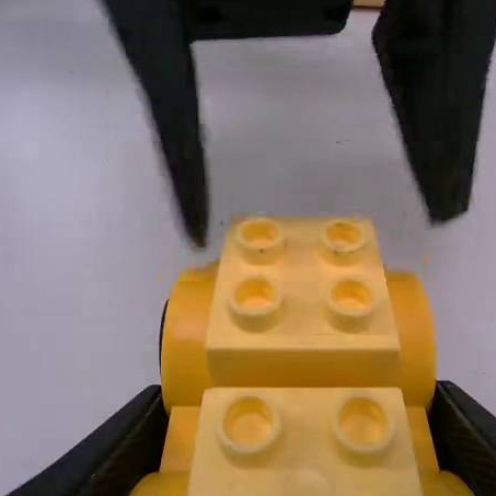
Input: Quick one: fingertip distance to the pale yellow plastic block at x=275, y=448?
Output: About 35mm from the pale yellow plastic block at x=275, y=448.
